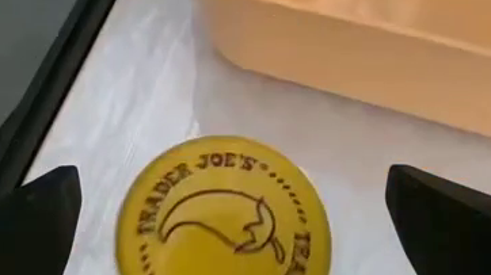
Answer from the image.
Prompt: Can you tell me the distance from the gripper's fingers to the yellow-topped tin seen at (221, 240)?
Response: 1.7 cm

